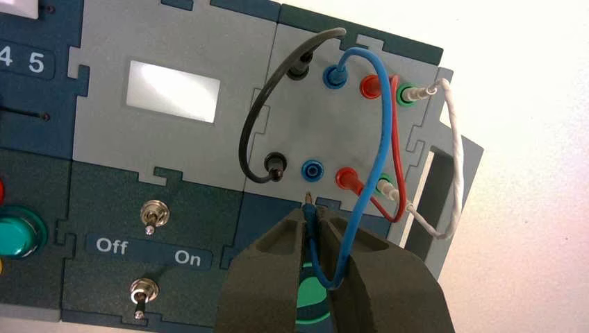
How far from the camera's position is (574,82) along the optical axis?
0.914 feet

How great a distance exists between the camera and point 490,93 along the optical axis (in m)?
0.273

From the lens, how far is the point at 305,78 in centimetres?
17.1

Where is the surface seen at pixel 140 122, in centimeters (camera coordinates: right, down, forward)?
(-8.6, -2.6, 16.7)

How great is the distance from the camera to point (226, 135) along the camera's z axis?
0.570ft

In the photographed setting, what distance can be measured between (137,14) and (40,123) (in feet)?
0.265

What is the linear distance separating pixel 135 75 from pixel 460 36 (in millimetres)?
262

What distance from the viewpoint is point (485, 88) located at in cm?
27.1

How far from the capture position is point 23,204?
170 millimetres

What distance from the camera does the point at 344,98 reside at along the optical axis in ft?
0.575

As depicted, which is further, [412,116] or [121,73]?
[412,116]

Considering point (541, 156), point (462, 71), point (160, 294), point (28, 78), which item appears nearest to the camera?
point (28, 78)

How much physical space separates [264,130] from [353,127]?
0.054 metres

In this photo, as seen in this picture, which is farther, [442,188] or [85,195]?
[442,188]

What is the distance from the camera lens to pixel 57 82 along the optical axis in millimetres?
158

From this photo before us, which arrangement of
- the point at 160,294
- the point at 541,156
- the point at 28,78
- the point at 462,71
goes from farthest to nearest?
the point at 541,156 > the point at 462,71 > the point at 160,294 > the point at 28,78

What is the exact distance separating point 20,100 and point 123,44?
64 millimetres

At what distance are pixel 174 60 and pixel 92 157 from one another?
74 mm

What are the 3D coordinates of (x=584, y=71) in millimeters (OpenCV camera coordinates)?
(276, -91, 277)

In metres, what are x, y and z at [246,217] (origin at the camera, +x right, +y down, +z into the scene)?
(-0.028, 0.031, 0.185)

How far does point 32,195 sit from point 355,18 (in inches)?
10.25

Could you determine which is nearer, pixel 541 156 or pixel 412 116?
pixel 412 116

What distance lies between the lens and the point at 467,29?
10.16 inches
